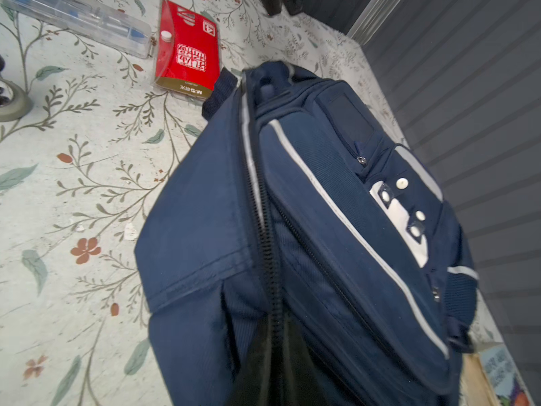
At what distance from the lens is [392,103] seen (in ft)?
2.029

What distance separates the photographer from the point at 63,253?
0.174 m

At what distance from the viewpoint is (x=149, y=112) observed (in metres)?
0.252

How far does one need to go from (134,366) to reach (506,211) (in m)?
0.612

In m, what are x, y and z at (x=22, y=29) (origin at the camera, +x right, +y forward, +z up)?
(-0.239, 0.225, 0.157)

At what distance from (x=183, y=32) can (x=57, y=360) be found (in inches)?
13.89

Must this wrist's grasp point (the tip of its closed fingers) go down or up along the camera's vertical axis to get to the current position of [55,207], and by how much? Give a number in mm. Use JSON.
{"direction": "up", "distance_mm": 45}

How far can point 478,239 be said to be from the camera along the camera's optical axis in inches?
18.06

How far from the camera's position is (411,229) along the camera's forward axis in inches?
11.87

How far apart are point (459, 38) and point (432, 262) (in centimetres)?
49.6

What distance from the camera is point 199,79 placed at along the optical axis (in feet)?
0.962

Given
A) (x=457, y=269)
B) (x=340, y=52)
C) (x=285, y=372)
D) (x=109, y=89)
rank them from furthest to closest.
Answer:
(x=340, y=52) > (x=457, y=269) > (x=109, y=89) > (x=285, y=372)

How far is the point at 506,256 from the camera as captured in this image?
1.385 ft

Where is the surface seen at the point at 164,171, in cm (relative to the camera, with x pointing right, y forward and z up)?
(-10.6, 23.3, 3.0)

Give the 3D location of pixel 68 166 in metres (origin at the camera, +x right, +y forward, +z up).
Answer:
(-0.169, 0.197, 0.029)

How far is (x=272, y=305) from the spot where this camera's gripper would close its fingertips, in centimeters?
1.7

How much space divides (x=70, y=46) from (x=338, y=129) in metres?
0.302

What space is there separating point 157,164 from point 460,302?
38.6 centimetres

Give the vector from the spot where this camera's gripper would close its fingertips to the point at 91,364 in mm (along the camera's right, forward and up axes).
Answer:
(-121, 63, -52)

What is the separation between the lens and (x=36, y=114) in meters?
0.202

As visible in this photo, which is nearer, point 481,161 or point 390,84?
point 481,161

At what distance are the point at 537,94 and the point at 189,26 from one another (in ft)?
1.950

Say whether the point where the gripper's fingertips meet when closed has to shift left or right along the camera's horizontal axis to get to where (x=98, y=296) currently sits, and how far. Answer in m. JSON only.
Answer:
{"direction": "left", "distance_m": 0.128}

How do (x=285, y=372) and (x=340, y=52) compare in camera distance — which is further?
(x=340, y=52)

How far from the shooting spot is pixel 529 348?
0.398 meters

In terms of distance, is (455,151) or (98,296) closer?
(98,296)

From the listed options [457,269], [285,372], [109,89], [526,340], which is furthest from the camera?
[526,340]
